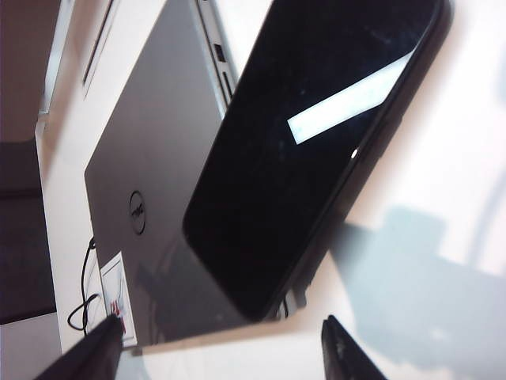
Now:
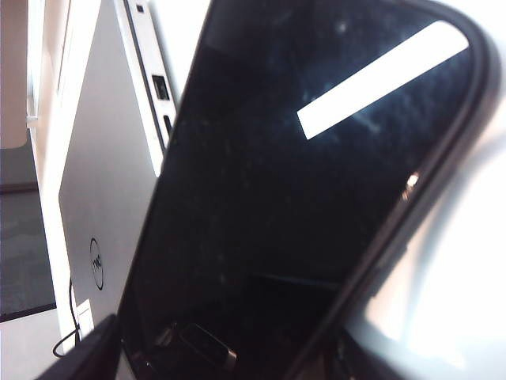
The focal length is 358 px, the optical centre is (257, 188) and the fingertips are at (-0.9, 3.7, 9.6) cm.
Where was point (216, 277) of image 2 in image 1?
[277, 158]
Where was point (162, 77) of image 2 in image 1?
[220, 46]
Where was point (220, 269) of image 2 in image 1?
[281, 152]
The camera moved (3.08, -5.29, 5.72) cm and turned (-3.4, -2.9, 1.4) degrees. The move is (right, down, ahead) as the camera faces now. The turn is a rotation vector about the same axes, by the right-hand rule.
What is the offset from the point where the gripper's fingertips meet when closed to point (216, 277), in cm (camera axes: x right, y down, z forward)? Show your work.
Same point in image 1: (277, 158)
Lens distortion: small
Without the rotation = (277, 158) rotated by (3.4, 2.9, -1.4) degrees = (294, 136)
Shift in y = 136 - 277 = -141 px
Pixels from centre = 136 - 188 = -52 px
Depth = (focal length * move down - pixels from centre * move ahead) / shift = (358 * (-5.29) - (-52) * 5.72) / (-141) = (-1893.82 - (-297.44)) / (-141) = -1596.38 / (-141) = 11.3 cm
Right of the camera = (x - centre x) * depth / focal length = (216 - 257) * 11.3 / 358 = -1.3 cm
Down from the camera = (y - centre y) * depth / focal length = (277 - 188) * 11.3 / 358 = 2.8 cm
Offset = (right, down, depth) - fingertips = (-1.3, 2.8, 11.3) - (-0.9, 3.7, 9.6) = (-0.4, -0.9, 1.7) cm
Between the fingers? no
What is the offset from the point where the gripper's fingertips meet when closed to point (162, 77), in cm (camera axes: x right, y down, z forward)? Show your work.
Same point in image 1: (220, 46)
Lens distortion: small
Without the rotation = (220, 46) rotated by (3.4, 2.9, -1.4) degrees = (234, 22)
Shift in x = 234 - 162 = 72 px
Pixels from centre = 234 - 257 = -23 px
Depth = (focal length * move right - pixels from centre * move ahead) / shift = (358 * 3.08 - (-23) * 5.72) / 72 = (1102.64 - (-131.56)) / 72 = 1234.2 / 72 = 17.1 cm
Right of the camera = (x - centre x) * depth / focal length = (162 - 257) * 17.1 / 358 = -4.5 cm
Down from the camera = (y - centre y) * depth / focal length = (77 - 188) * 17.1 / 358 = -5.3 cm
Offset = (right, down, depth) - fingertips = (-4.5, -5.3, 17.1) - (-0.9, 3.7, 9.6) = (-3.6, -9.0, 7.5) cm
Between the fingers? no
